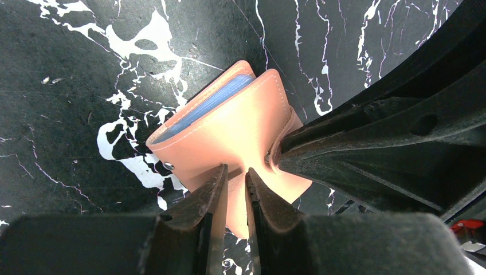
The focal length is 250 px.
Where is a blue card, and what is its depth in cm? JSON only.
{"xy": [200, 109], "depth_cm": 13.3}
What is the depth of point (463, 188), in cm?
9.4
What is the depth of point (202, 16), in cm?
12.1
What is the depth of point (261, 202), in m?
0.089
